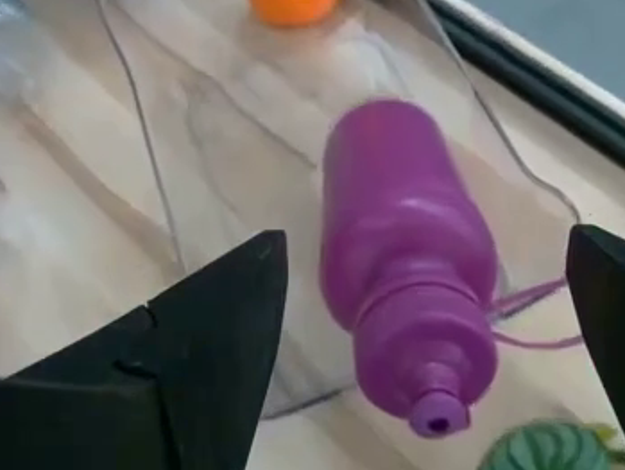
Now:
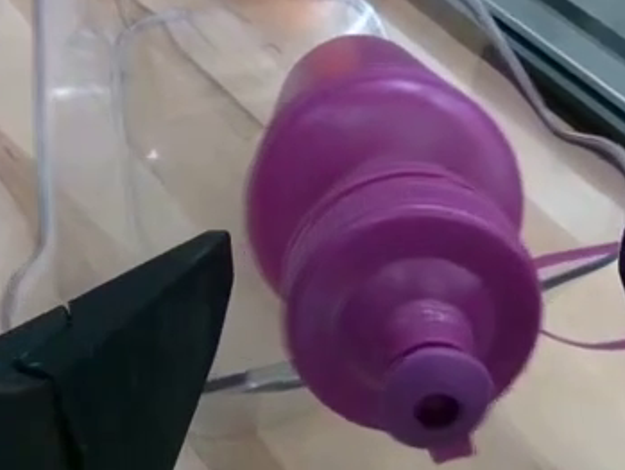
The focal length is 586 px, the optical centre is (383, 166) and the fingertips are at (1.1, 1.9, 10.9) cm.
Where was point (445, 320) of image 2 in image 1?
[442, 374]
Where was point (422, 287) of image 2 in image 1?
[430, 355]
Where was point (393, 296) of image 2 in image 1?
[415, 361]
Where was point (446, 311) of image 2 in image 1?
[443, 369]
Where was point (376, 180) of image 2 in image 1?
[404, 291]
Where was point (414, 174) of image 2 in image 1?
[424, 284]
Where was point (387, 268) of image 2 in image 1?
[410, 347]
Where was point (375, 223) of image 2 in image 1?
[403, 327]
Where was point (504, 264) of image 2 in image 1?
[474, 341]
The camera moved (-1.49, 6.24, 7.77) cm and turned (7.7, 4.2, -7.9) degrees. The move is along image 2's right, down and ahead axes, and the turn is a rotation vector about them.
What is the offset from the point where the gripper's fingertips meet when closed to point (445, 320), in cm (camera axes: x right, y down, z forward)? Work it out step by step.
Match in image 1: (442, 374)
Lens distortion: small
With the camera's turn undone = (442, 374) rotated by (-7.7, -4.2, 7.9) degrees = (365, 470)
Disparity in y = 470 - 320 = 150 px
Pixels from centre = 470 - 166 = 304 px
Depth = (focal length · move down - pixels from centre · move ahead) / disparity = (586 · 6.24 - 304 · 7.77) / 150 = (3656.64 - 2362.08) / 150 = 1294.56 / 150 = 8.6 cm
Right of the camera = (x - centre x) · depth / focal length = (445 - 383) · 8.6 / 586 = 0.9 cm
Down from the camera = (y - centre y) · depth / focal length = (320 - 166) · 8.6 / 586 = 2.3 cm
From the fingertips = (right, down, depth) - fingertips = (0.9, 2.3, 8.6) - (1.1, 1.9, 10.9) = (-0.2, 0.4, -2.3) cm
If I closed now, would that point be between the fingertips? yes
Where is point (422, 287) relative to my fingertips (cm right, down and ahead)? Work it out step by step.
Match in image 1: (430, 355)
Lens distortion: small
With the camera's turn undone = (430, 355) rotated by (-7.7, -4.2, 7.9) degrees = (355, 448)
Disparity in y = 448 - 287 = 161 px
Pixels from centre = 448 - 166 = 282 px
Depth = (focal length · move down - pixels from centre · move ahead) / disparity = (586 · 6.24 - 282 · 7.77) / 161 = (3656.64 - 2191.14) / 161 = 1465.5 / 161 = 9.1 cm
Right of the camera = (x - centre x) · depth / focal length = (422 - 383) · 9.1 / 586 = 0.6 cm
Down from the camera = (y - centre y) · depth / focal length = (287 - 166) · 9.1 / 586 = 1.9 cm
From the fingertips = (right, down, depth) - fingertips = (0.6, 1.9, 9.1) - (1.1, 1.9, 10.9) = (-0.5, 0.0, -1.8) cm
If I closed now, would that point be between the fingertips? yes
